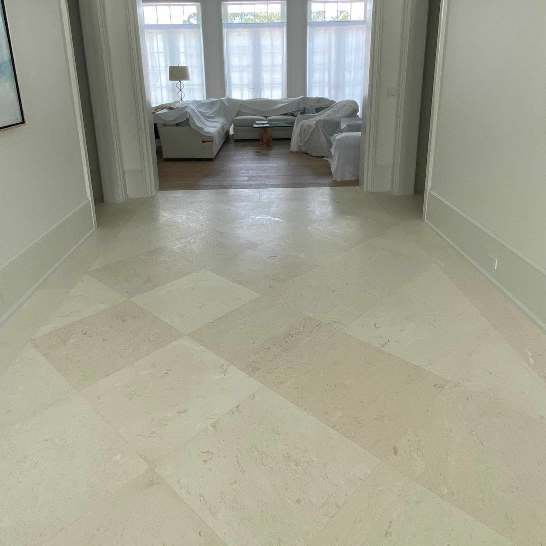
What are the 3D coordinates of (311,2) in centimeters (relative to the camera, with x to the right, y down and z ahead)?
(67, -464, 811)

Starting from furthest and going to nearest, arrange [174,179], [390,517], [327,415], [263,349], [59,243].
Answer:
[174,179], [59,243], [263,349], [327,415], [390,517]

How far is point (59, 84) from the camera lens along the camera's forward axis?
2.87 metres

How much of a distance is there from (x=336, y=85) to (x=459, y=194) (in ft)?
21.0

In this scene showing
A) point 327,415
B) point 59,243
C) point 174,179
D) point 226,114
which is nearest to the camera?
point 327,415

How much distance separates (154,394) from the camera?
75.2 inches

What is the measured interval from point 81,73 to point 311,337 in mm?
2913

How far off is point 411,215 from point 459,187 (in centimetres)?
74

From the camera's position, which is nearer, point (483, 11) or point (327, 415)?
point (327, 415)

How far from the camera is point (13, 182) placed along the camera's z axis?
242cm

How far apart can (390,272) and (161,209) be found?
2030mm

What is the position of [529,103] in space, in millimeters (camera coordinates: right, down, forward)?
(1159, -774, 2221)

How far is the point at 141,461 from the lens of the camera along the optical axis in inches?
64.5

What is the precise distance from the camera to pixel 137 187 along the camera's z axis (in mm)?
4300

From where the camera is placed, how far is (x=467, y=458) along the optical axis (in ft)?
5.39

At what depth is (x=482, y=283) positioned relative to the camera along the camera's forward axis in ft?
8.82

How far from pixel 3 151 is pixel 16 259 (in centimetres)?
52

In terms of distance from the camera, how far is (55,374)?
79.6 inches

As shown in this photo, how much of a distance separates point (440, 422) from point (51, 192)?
7.59 ft

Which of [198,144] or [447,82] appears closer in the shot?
[447,82]

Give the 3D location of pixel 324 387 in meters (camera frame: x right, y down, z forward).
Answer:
(0.19, 0.40, 1.94)

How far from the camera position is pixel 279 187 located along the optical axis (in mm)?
4712

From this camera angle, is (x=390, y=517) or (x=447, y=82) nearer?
(x=390, y=517)
